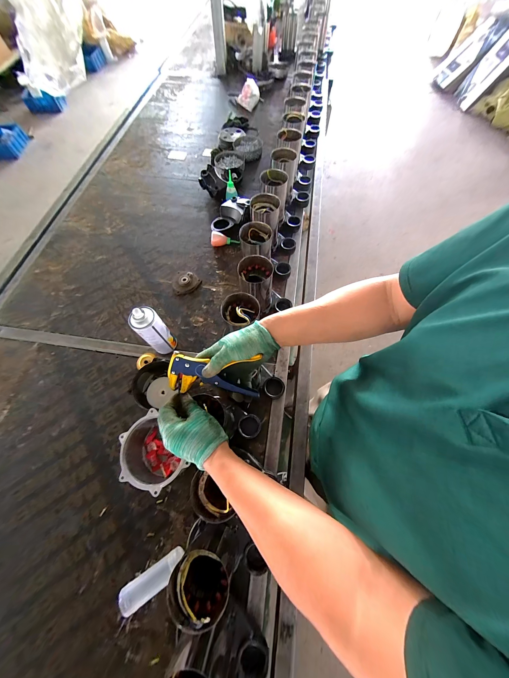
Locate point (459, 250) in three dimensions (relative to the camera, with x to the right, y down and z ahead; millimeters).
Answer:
(235, -101, 262)

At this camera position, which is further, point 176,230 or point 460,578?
point 176,230

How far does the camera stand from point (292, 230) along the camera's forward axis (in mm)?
842

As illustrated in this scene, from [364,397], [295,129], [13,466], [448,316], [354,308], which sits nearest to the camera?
[448,316]

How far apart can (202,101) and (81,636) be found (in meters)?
1.927

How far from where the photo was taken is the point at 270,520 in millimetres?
285

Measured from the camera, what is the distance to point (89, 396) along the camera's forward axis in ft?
2.050

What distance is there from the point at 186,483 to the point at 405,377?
526mm

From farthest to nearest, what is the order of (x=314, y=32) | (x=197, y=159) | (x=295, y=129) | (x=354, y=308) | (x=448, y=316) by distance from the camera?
(x=314, y=32) → (x=197, y=159) → (x=295, y=129) → (x=354, y=308) → (x=448, y=316)

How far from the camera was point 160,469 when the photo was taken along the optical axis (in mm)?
547

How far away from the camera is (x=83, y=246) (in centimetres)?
84.1

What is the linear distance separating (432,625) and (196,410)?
0.340 meters

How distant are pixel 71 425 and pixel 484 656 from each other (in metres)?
0.771

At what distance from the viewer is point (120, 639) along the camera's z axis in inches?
17.45

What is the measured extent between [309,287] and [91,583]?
3.003 ft

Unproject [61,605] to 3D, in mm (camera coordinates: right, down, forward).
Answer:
(-390, 539, 463)

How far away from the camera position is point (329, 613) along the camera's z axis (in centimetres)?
22.0

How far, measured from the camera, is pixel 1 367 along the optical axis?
0.661 meters

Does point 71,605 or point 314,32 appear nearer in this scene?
point 71,605

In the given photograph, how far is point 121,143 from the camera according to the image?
1051mm

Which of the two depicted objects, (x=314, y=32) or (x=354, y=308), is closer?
(x=354, y=308)

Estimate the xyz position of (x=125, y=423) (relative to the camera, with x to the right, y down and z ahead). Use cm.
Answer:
(-33.7, 22.2, 60.0)

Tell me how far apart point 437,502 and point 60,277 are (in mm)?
1072
